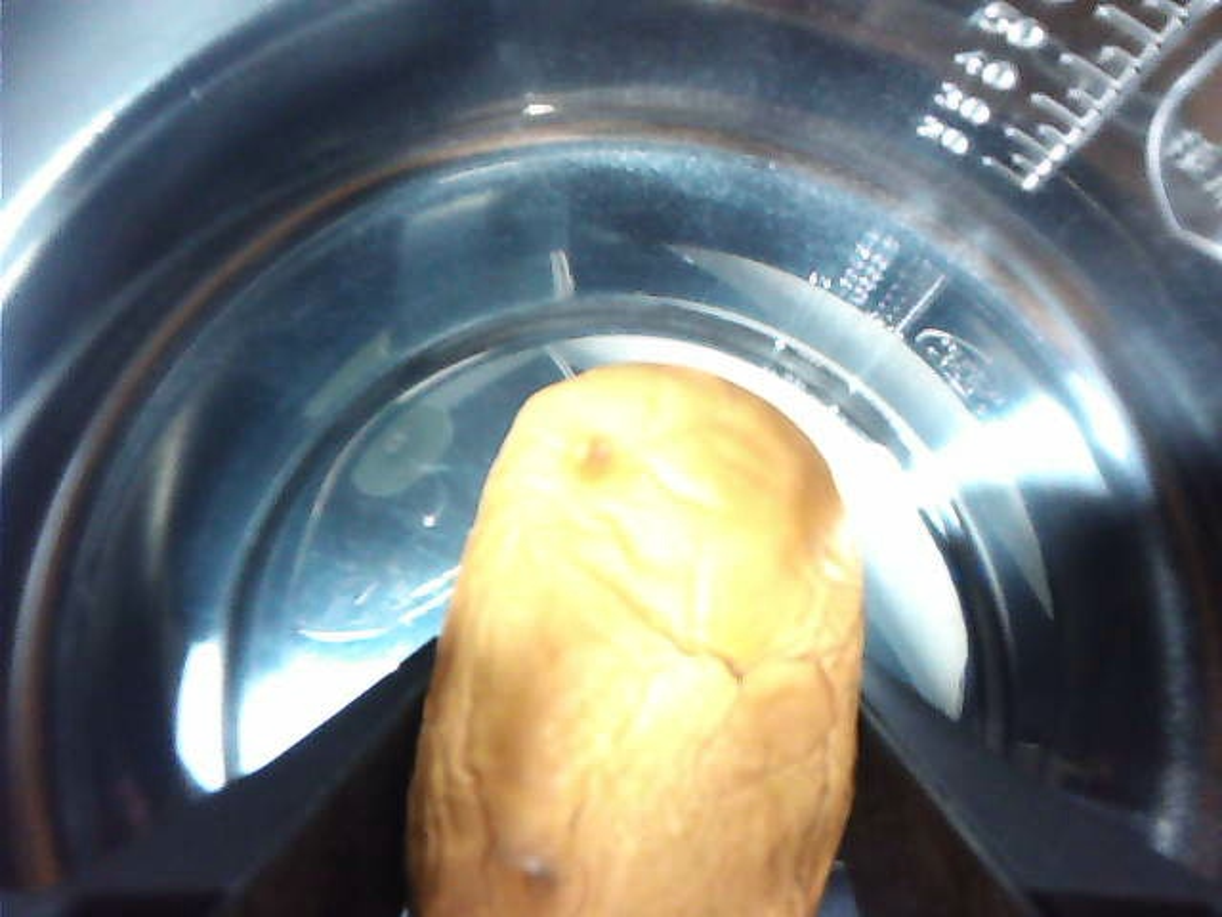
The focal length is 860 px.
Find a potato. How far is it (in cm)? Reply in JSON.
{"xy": [640, 648], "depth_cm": 8.1}
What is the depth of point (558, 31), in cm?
11.7
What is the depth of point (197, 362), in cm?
13.7
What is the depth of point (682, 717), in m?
0.080
